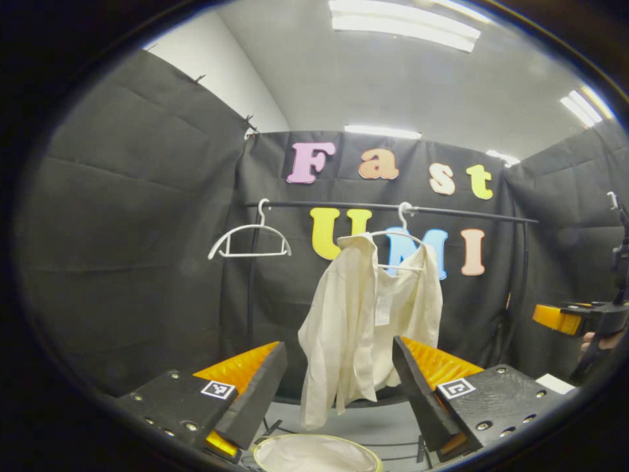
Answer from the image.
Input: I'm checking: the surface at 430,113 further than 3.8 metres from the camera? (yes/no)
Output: no
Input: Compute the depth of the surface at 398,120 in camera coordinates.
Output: 2.38 metres
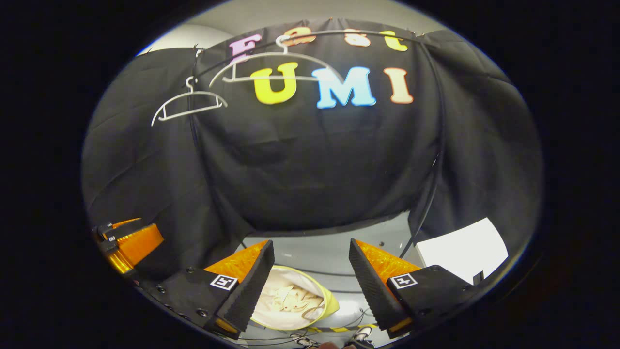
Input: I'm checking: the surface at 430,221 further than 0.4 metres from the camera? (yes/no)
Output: yes
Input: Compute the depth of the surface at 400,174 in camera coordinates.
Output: 1.04 metres
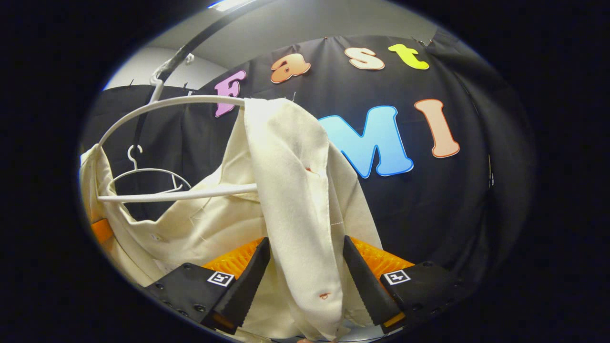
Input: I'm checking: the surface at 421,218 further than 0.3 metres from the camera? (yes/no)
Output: yes
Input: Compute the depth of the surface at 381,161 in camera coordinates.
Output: 0.51 metres
